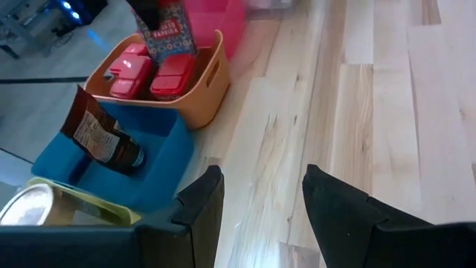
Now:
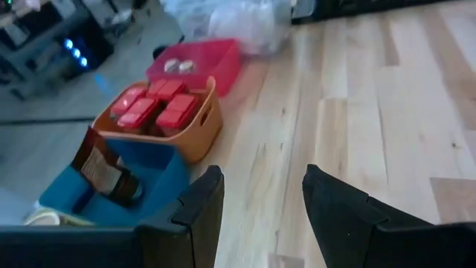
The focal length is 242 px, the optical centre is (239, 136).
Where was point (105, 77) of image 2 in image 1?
[100, 32]
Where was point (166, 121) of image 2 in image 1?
[163, 88]
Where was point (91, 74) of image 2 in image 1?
[85, 28]
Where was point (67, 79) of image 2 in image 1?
[59, 34]
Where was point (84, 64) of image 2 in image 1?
[76, 17]
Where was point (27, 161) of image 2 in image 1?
[26, 121]
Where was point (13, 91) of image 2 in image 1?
[3, 47]
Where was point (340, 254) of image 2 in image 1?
on the gripper
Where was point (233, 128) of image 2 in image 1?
[240, 96]
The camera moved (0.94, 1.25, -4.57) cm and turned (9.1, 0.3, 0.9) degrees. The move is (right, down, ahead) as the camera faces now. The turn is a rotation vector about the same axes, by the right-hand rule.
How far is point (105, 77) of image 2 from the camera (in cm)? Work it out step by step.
In image 1: (100, 32)
Lens distortion: small
Corrected for the turn = (100, 32) rotated by (-9.1, -0.3, -0.9) degrees = (104, 77)
Disparity in x = 104 − 105 = -1 px, too small to triangulate
Depth by eye ≈ 300.4 cm
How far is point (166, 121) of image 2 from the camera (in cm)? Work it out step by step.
In image 1: (163, 88)
Lens distortion: small
Corrected for the turn = (163, 88) rotated by (-9.1, -0.3, -0.9) degrees = (163, 128)
Disparity in y = 128 − 121 = 7 px, too small to triangulate
Depth by eye ≈ 35.7 cm
